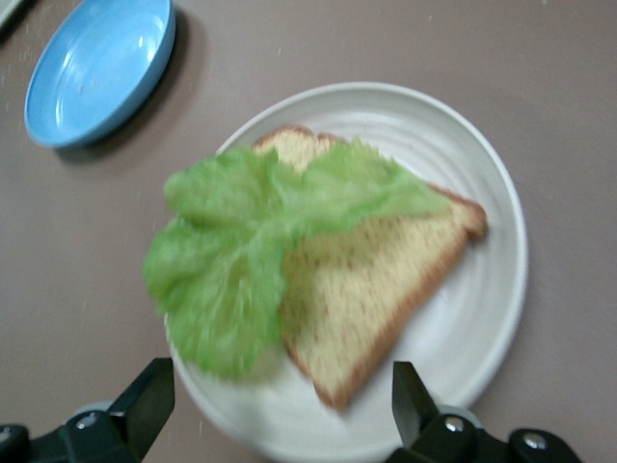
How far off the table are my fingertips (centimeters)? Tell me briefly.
I'd estimate 4.1 cm.

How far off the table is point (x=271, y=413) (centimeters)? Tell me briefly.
It's 1.7 cm up.

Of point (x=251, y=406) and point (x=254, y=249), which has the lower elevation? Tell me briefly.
Point (x=251, y=406) is lower.

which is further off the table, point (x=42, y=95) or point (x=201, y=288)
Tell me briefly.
It's point (x=201, y=288).

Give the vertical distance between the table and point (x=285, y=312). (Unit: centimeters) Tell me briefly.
Its height is 2.2 cm.

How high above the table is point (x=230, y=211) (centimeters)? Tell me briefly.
It's 4.7 cm up.

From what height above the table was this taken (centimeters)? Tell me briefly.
The camera is at 19.6 cm.

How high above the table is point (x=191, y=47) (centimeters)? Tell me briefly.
Its height is 0.0 cm.

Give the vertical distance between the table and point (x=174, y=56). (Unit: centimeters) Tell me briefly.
It's 0.0 cm up.

